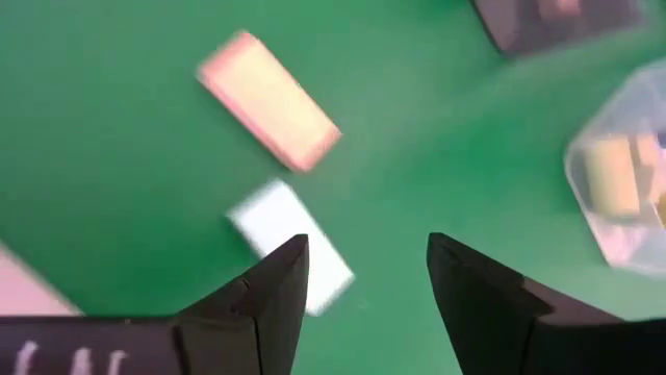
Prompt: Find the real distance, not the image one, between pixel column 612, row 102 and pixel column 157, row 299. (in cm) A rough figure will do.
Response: Roughly 40 cm.

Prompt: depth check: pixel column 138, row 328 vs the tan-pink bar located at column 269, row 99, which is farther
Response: The farther one is the tan-pink bar located at column 269, row 99.

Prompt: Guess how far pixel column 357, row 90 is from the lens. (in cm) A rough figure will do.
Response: The depth is 20 cm.

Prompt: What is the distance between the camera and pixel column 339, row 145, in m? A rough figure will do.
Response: Close to 0.20 m.

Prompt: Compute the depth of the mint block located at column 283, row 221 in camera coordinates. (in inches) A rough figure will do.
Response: The mint block located at column 283, row 221 sits about 6 in away.

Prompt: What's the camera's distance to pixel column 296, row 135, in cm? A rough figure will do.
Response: 17 cm or so.

